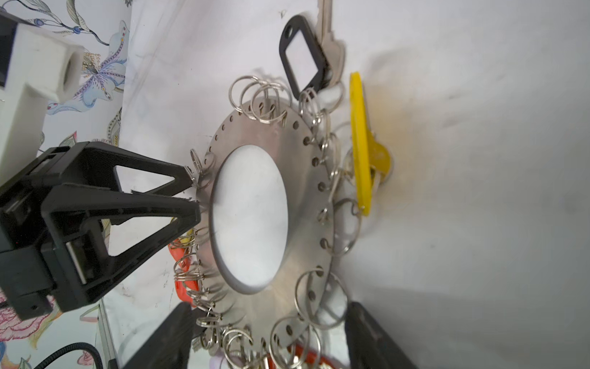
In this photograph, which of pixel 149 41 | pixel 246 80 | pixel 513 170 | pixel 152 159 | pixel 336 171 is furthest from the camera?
pixel 149 41

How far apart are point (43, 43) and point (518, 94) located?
19.3 cm

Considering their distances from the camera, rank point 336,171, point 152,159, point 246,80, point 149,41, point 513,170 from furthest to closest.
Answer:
point 149,41
point 152,159
point 246,80
point 336,171
point 513,170

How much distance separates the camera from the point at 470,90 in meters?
0.080

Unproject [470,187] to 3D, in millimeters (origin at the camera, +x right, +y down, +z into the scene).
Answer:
(52, 1, 80)

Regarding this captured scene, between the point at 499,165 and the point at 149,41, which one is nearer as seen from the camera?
the point at 499,165

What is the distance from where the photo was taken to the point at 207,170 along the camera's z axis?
0.621 feet

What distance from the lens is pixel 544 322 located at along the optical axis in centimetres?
6.9

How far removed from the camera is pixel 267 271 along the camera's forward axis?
138 mm

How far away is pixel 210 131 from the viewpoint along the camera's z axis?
0.630 feet

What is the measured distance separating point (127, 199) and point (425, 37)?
15.8cm

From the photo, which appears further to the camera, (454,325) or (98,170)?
(98,170)

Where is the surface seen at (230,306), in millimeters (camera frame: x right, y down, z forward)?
(-43, 74, 156)

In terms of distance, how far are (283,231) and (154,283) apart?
8.86 inches

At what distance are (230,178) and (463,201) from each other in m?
0.130

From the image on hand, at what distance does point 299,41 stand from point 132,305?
0.387 meters

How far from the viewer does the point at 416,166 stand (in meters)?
0.090

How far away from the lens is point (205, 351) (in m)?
0.177

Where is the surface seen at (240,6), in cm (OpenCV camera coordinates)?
(-4.0, -12.3, 17.0)

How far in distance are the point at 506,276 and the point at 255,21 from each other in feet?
0.563

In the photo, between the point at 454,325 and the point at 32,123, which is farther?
the point at 32,123

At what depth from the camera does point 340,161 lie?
11.0 centimetres

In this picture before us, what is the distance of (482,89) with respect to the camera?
0.257ft
